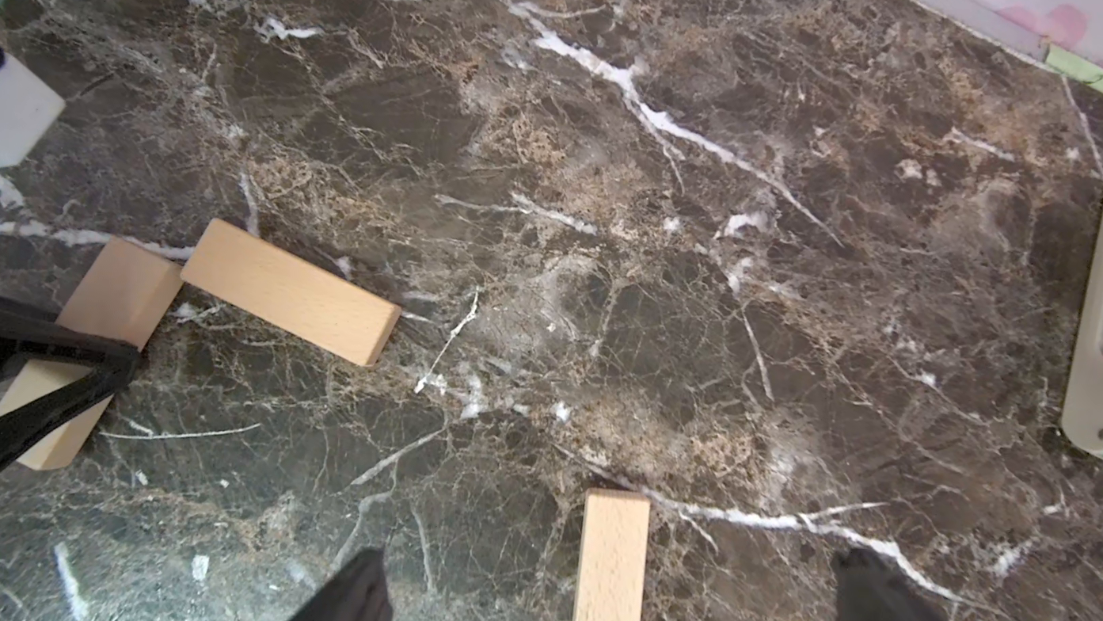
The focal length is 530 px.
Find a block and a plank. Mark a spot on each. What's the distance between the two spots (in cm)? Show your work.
Block: at (614, 545), depth ≈ 24.3 cm
Plank: at (128, 287), depth ≈ 23.0 cm
Offset in the image plane ≈ 23.7 cm
Depth offset = 24.3 − 23.0 = 1.3 cm
Total distance = √(offset in the image plane² + depth offset²) = √(23.7² + 1.3²) = 23.7 cm
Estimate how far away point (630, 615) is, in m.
0.240
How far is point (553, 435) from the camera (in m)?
0.261
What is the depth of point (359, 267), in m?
0.260
